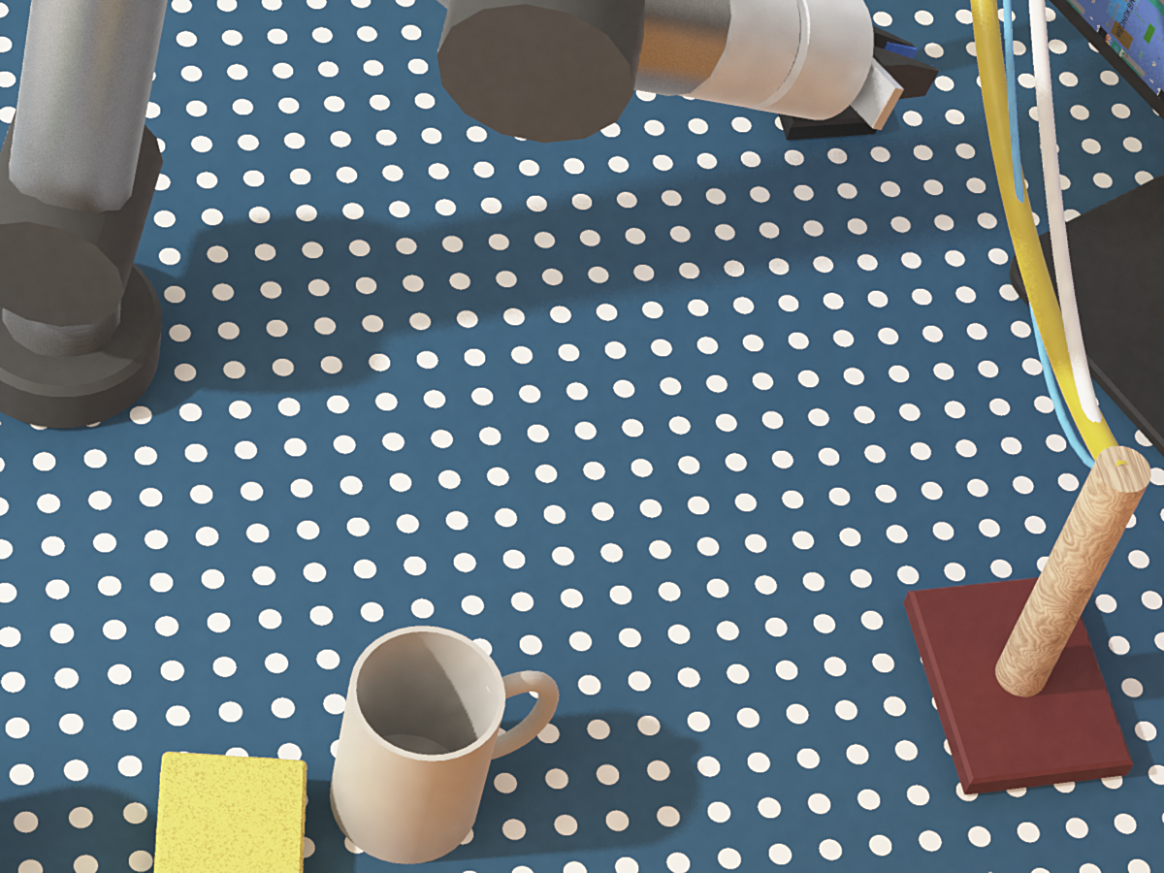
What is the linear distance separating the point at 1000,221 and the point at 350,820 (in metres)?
0.553

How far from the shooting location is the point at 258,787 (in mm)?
1549

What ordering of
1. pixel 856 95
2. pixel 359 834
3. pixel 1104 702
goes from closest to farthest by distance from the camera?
pixel 856 95 → pixel 359 834 → pixel 1104 702

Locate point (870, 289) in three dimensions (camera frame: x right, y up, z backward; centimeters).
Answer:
(16.0, 8.1, -182.0)

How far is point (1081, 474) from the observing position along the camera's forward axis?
1767 mm

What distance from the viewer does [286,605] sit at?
5.389 ft

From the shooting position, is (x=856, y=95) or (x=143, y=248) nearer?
(x=856, y=95)

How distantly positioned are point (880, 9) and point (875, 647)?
1.469 ft

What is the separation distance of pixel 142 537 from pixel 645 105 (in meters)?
0.415

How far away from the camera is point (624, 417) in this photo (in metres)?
1.743

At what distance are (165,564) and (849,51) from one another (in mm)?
472

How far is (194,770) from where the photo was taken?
60.96 inches

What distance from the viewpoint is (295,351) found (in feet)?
5.691

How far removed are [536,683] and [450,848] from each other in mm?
97

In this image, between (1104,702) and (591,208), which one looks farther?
(591,208)

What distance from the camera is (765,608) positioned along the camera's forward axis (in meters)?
1.686

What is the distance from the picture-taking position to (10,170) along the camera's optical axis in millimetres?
1581

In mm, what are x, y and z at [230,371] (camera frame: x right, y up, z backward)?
(-184, 34, -1721)

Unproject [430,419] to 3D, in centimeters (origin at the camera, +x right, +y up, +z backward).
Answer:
(-8.0, 0.9, -172.3)

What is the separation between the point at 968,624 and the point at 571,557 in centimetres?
20.6

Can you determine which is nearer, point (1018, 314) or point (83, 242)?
point (83, 242)

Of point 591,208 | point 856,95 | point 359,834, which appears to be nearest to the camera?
point 856,95

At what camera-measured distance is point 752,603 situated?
1.686m
